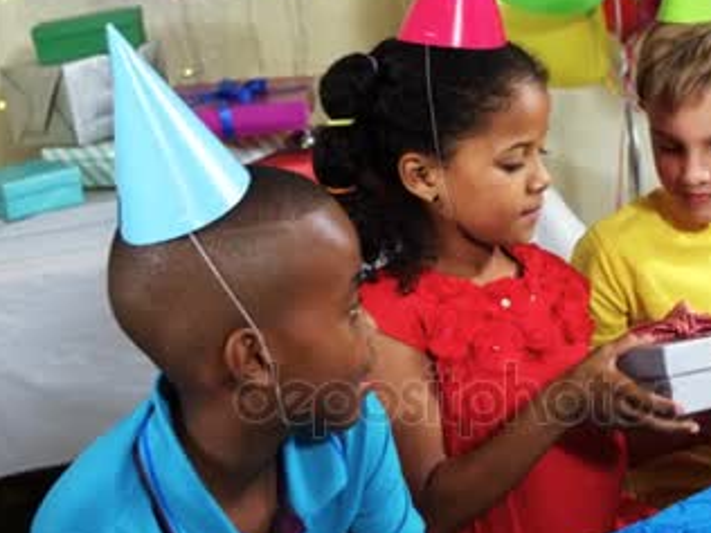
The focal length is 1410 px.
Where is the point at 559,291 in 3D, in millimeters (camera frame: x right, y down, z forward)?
(228, 28, 1562)

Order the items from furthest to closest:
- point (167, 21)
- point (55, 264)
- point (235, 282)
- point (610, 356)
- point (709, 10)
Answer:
1. point (167, 21)
2. point (55, 264)
3. point (709, 10)
4. point (610, 356)
5. point (235, 282)

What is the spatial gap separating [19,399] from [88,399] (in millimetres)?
115

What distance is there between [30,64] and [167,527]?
169 centimetres

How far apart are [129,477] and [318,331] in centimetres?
19

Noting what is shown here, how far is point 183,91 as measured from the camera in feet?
9.09

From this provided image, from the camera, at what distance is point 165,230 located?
1.04m

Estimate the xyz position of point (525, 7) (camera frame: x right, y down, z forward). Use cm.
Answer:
(29, -44, 239)

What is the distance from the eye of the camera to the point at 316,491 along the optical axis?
4.01 ft

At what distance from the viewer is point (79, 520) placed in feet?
3.61

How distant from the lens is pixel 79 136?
100 inches

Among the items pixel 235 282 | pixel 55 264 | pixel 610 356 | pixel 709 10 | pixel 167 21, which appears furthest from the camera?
pixel 167 21

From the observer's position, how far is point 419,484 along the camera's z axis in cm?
148

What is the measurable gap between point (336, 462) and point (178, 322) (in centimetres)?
23

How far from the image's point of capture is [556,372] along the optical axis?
1.52m

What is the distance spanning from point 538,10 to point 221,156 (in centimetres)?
144

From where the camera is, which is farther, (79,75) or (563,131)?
(563,131)

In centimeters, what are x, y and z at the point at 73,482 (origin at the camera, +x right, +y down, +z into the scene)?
(-22, 17, 113)

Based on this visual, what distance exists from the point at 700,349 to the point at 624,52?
1.26 metres

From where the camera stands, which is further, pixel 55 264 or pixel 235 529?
pixel 55 264

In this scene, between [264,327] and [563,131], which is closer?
[264,327]

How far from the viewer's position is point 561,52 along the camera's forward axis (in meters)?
2.60

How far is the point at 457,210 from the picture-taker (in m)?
1.47
